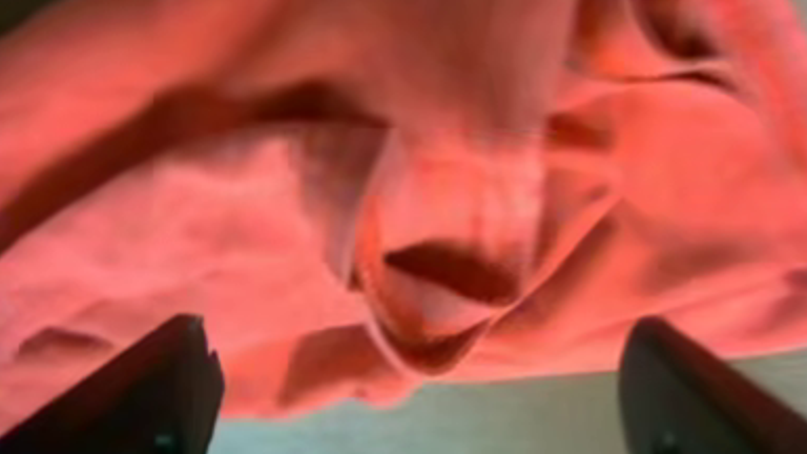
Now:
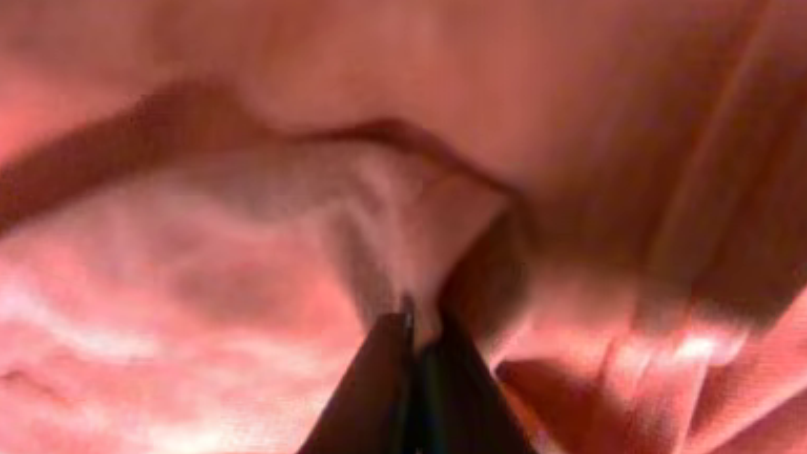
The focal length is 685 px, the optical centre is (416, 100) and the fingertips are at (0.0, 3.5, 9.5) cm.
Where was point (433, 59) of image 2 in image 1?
[340, 52]
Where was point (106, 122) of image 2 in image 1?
[120, 126]
